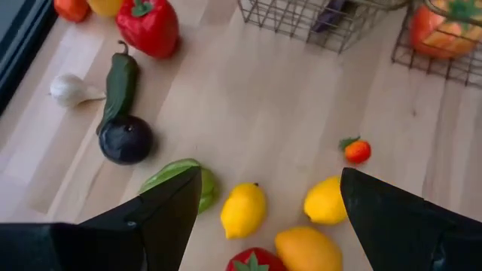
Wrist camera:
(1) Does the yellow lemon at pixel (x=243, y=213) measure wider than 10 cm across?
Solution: No.
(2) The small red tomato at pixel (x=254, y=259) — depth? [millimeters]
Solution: About 256 mm.
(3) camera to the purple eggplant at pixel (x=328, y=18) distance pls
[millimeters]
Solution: About 343 mm.
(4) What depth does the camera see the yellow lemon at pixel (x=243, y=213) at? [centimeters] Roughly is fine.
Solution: About 28 cm.
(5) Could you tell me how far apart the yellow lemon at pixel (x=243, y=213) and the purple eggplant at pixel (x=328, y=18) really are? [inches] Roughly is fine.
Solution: About 11 in.
